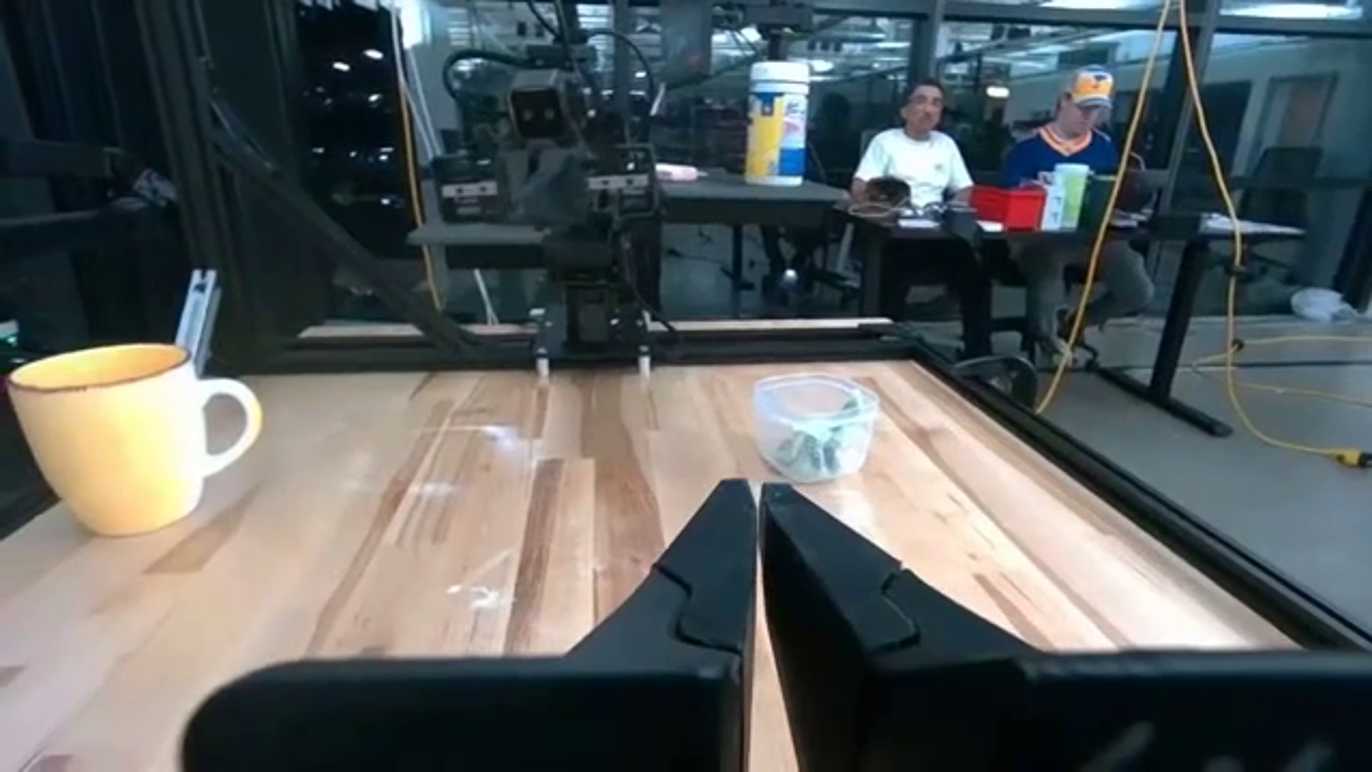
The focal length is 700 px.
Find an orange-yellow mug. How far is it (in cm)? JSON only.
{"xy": [108, 399], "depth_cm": 39.7}
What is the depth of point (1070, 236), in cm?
241.3
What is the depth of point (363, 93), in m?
3.219
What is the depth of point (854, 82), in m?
3.439
